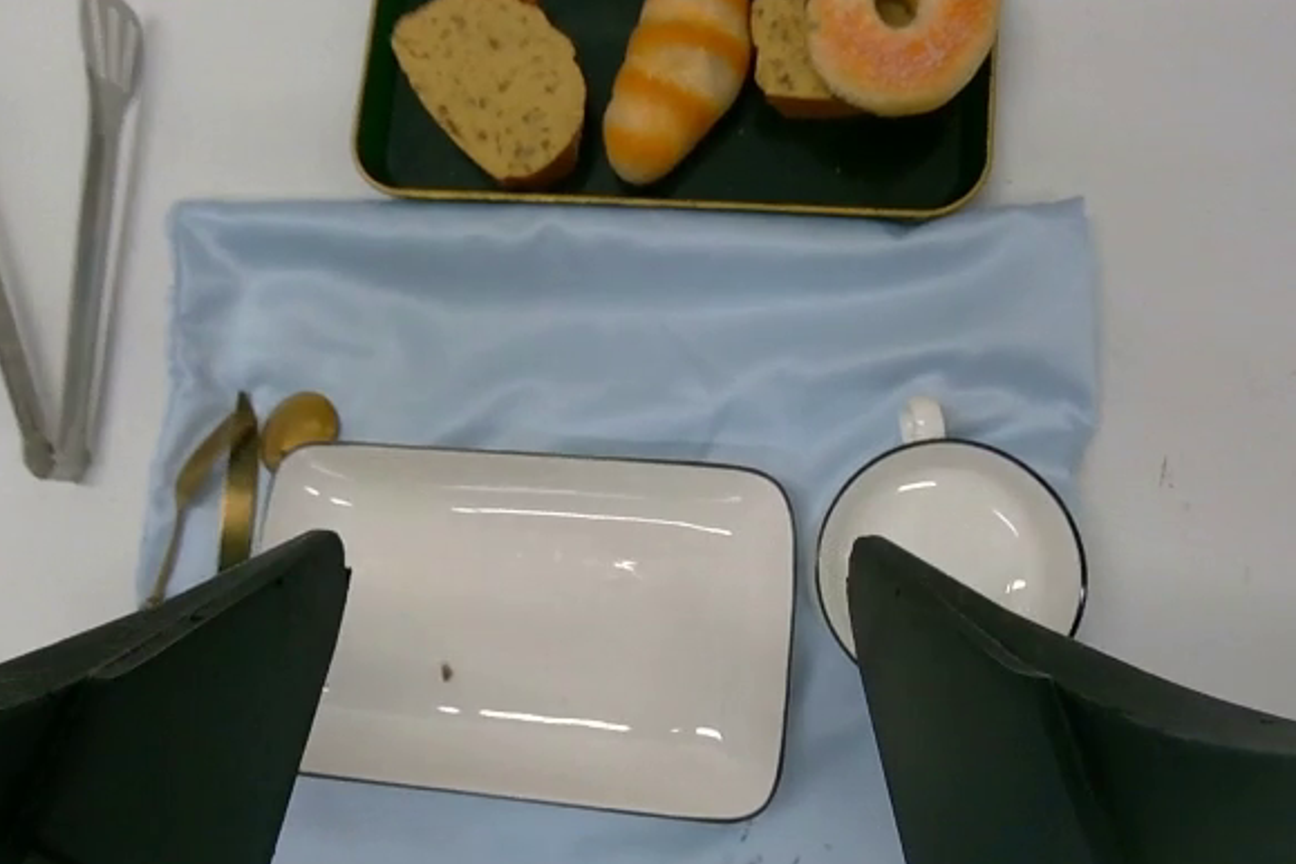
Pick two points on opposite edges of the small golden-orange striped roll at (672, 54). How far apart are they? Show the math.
True size ≈ 5.8 cm
Edges: (629, 39), (743, 79)
Apparent size = √((743 − 629)² + (79 − 39)²) = 121 px
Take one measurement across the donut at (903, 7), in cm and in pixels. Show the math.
True size ≈ 8.1 cm
Edges: (806, 14), (997, 14)
Apparent size = 997 − 806 = 191 px
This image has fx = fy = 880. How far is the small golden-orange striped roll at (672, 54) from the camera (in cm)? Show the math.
Distance from the camera = focal length × true size / apparent size = 880 × 5.8 / 121 = 42.2 cm
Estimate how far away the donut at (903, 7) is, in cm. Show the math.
Distance from the camera = focal length × true size / apparent size = 880 × 8.1 / 191 = 37.3 cm
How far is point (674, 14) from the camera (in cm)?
41.4
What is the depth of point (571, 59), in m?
0.427
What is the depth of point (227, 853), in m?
0.110
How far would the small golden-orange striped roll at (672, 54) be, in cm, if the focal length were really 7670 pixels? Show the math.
Distance from the camera = focal length × true size / apparent size = 7670 × 5.8 / 121 = 367.7 cm
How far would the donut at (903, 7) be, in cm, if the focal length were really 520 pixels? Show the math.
Distance from the camera = focal length × true size / apparent size = 520 × 8.1 / 191 = 22.1 cm
